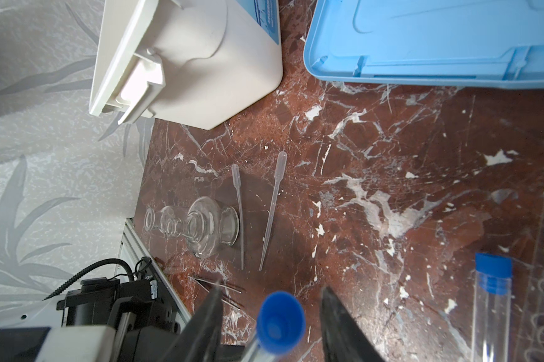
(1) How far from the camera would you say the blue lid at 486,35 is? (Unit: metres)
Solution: 0.150 metres
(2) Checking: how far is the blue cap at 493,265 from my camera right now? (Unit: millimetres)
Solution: 129 millimetres
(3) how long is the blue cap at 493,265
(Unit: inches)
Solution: 0.9 inches
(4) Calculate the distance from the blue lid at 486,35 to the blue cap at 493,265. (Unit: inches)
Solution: 5.8 inches
